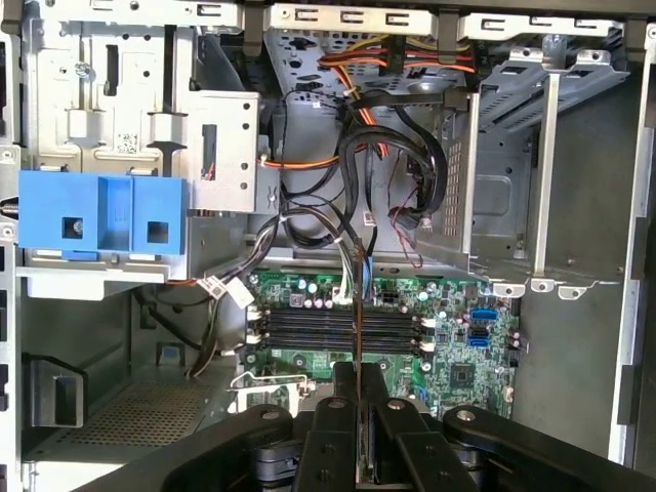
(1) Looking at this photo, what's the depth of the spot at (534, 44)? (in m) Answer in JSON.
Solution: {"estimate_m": 0.204}
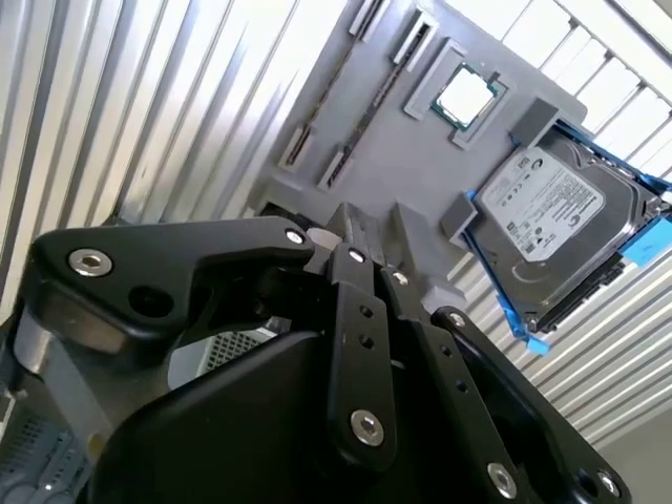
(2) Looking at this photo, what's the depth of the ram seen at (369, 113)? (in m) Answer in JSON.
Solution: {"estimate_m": 0.324}
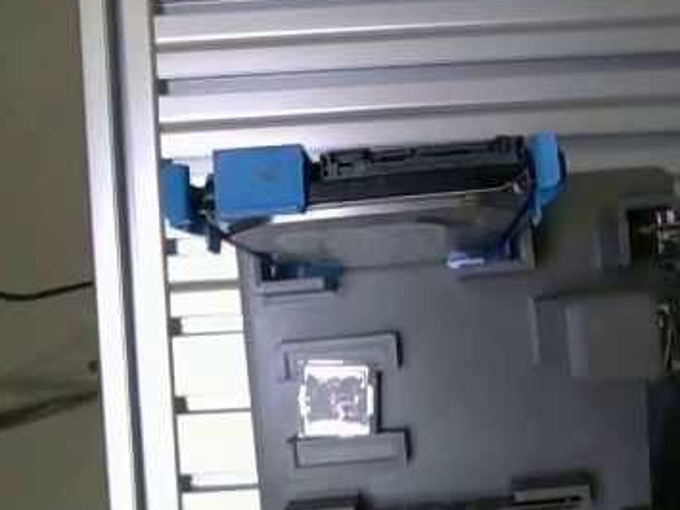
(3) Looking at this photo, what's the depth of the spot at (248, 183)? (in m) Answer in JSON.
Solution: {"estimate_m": 0.226}
